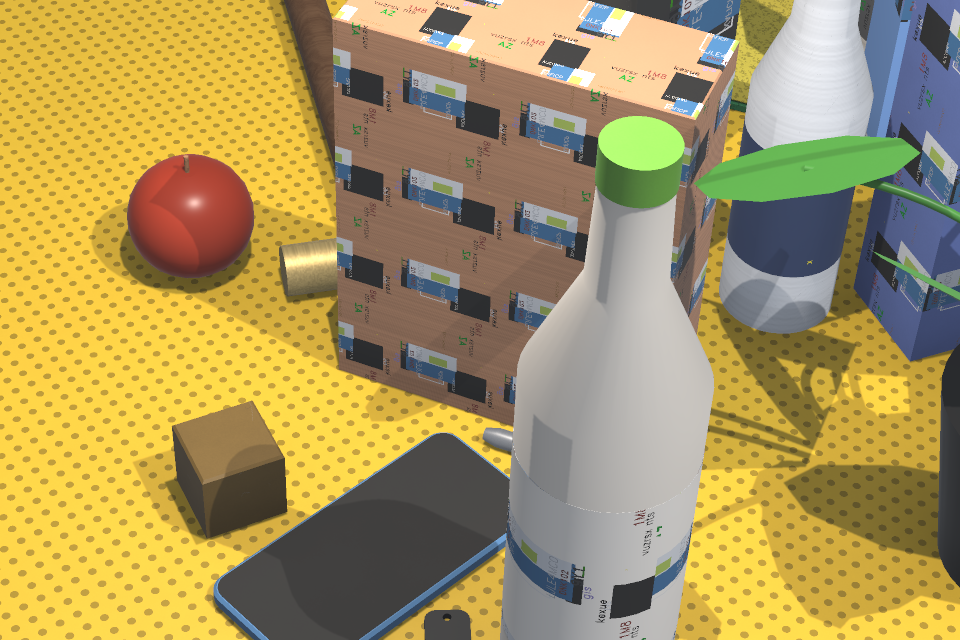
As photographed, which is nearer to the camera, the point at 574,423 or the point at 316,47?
the point at 574,423

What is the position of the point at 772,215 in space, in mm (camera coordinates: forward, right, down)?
(1041, 146, -52)

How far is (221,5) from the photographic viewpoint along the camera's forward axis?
50.71 inches

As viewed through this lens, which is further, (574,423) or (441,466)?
(441,466)

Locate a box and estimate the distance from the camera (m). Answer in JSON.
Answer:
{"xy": [497, 174], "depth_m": 0.933}

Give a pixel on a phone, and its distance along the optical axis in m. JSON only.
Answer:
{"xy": [374, 549], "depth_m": 0.967}

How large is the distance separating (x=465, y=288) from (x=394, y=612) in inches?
6.18

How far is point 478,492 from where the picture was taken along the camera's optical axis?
995 mm

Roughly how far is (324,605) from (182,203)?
240 millimetres

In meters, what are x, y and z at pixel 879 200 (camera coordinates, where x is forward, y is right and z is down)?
(1.069, 0.204, -0.061)

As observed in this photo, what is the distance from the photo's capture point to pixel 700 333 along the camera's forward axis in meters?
1.091

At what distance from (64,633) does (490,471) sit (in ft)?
0.702

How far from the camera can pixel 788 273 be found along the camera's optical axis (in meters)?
1.063

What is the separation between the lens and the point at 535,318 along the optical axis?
0.982m

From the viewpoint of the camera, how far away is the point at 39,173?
116.7 cm

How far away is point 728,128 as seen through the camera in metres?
1.216

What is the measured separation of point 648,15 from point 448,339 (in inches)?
7.92

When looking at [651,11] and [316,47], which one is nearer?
[651,11]

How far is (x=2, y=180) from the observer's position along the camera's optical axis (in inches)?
45.72
